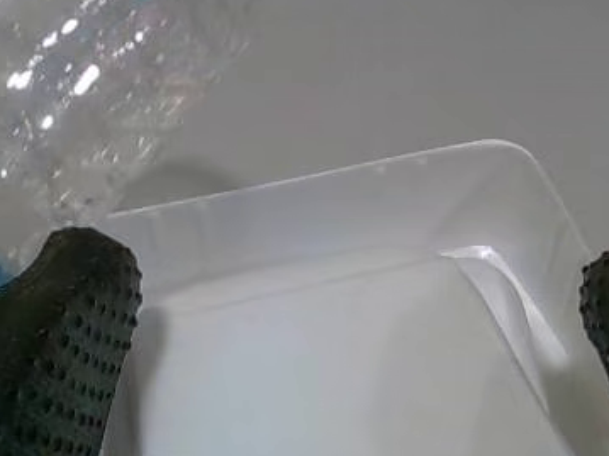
1. Estimate depth: the surface at (x=202, y=367). Give it in cm. No need to be exact. Just the number.
13
2. is the camera less than 9 cm away from the surface at (x=316, y=126)
Return a boolean.
False
3. Tell me the distance from the viewpoint to the surface at (x=11, y=41). Give it in cm. No need to be exact. Just the number.
10
4. What is the distance between the surface at (x=202, y=367) and the surface at (x=11, y=41), measured point to point? Give it in cm. No need to be exact. Just the number.
7
5. What depth does the camera see the surface at (x=24, y=173) at? Give it in cm. No need to be exact. Just the number.
10
6. I want the one farther from the camera, the surface at (x=78, y=316) or the surface at (x=321, y=356).
surface at (x=321, y=356)
7. Let me know the depth of the surface at (x=582, y=297). Give it in cm. No need to be exact. Just the number.
10
